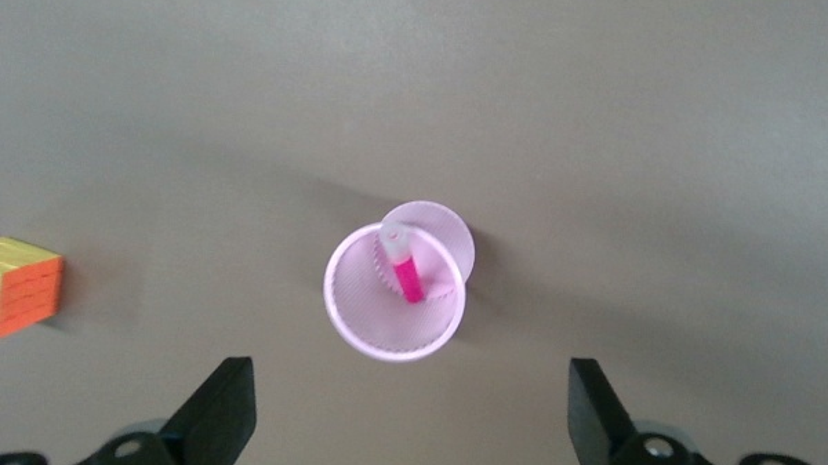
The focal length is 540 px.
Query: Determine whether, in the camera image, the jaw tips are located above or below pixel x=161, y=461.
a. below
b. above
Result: b
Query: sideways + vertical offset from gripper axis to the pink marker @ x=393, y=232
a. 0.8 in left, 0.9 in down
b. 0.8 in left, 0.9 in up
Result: b
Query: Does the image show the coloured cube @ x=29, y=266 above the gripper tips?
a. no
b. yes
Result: b
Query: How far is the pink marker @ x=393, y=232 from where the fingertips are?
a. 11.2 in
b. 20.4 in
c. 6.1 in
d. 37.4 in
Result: c
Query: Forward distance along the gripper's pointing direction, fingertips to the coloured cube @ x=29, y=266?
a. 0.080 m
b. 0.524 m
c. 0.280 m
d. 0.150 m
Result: c
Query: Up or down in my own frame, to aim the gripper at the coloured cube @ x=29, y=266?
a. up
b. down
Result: b
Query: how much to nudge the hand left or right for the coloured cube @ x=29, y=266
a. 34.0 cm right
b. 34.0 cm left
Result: b
